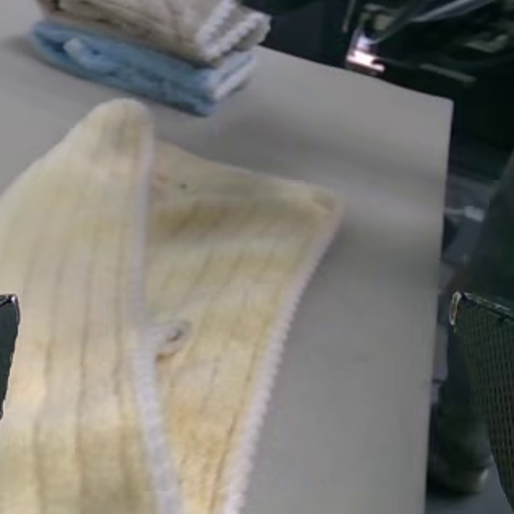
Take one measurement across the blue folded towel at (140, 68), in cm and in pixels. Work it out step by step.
Actual span ≈ 16.8 cm
Endpoints: (36, 51), (241, 86)
Span in the image = √((241 − 36)² + (86 − 51)²) = 208 px
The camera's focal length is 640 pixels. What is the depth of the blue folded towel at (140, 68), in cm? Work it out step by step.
Distance from the camera = focal length × actual span / span in the image = 640 × 16.8 / 208 = 51.7 cm
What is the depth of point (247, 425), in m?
0.23
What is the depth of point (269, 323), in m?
0.27
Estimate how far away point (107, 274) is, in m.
0.28
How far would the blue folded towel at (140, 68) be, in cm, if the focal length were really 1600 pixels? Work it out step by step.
Distance from the camera = focal length × actual span / span in the image = 1600 × 16.8 / 208 = 129.2 cm
